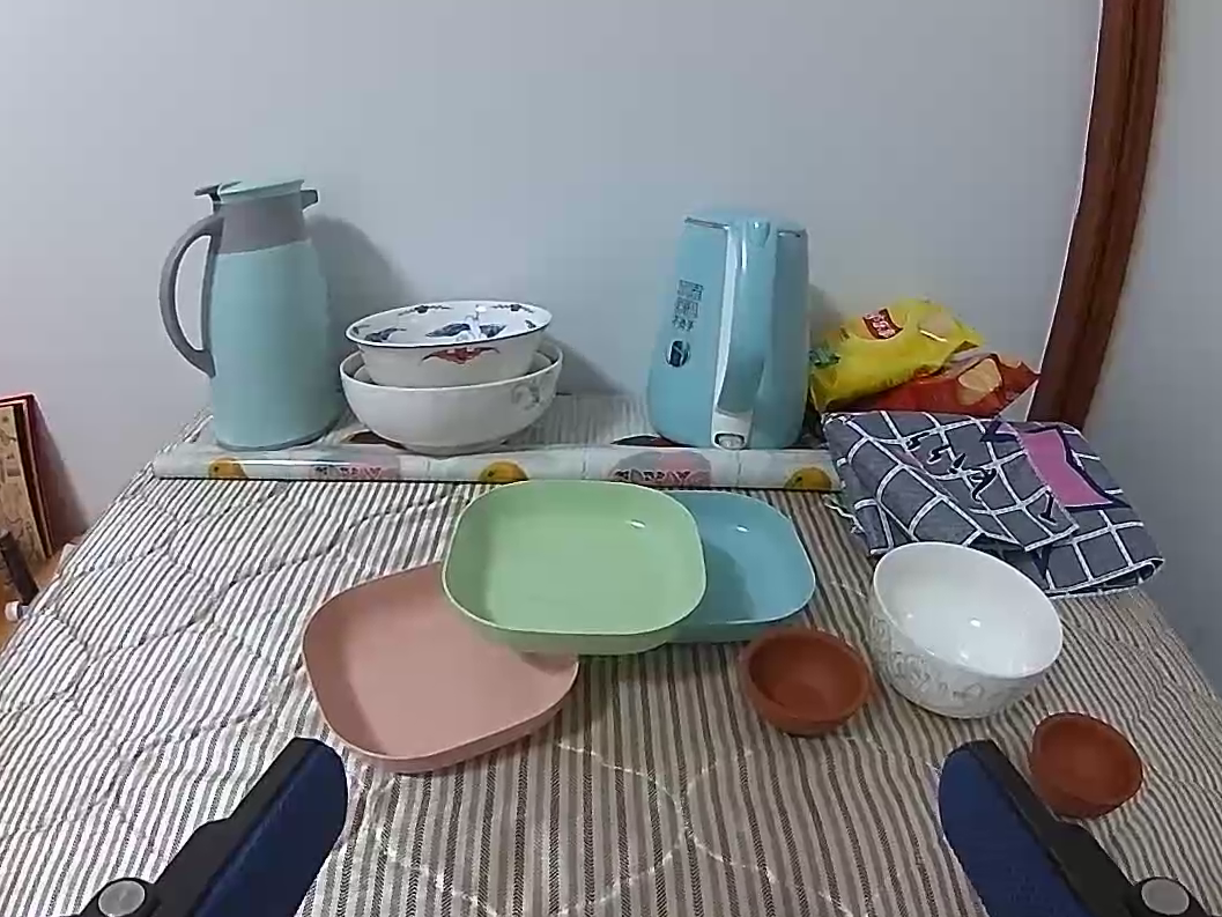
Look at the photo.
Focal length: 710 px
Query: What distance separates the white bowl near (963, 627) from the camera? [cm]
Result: Roughly 42.2 cm.
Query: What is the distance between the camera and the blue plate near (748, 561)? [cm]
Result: Roughly 49.0 cm.
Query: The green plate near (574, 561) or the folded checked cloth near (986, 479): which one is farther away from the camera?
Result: The folded checked cloth.
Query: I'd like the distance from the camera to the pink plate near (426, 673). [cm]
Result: Roughly 38.6 cm.
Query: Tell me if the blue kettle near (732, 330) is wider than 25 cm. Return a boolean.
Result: False
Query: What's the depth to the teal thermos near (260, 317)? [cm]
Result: Roughly 52.4 cm.
